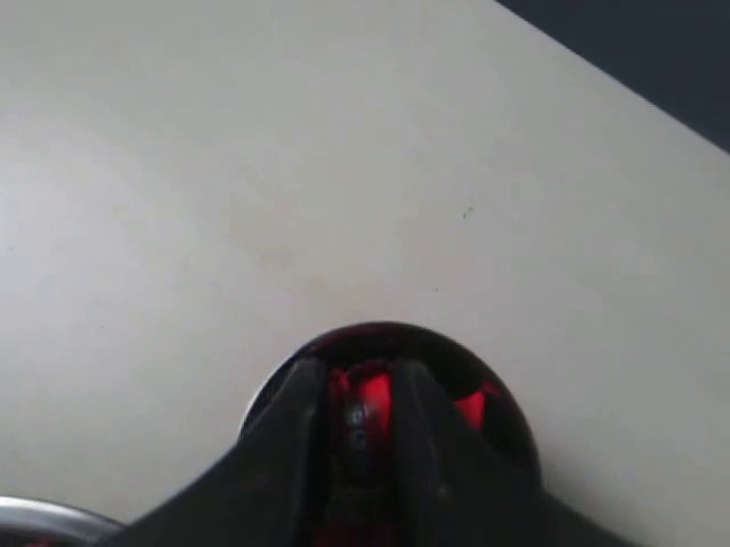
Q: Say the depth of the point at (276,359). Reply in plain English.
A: The point at (276,359) sits about 0.204 meters away.
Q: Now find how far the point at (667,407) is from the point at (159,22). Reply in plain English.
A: About 0.271 meters apart.
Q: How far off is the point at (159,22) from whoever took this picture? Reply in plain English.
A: Its depth is about 0.270 meters.
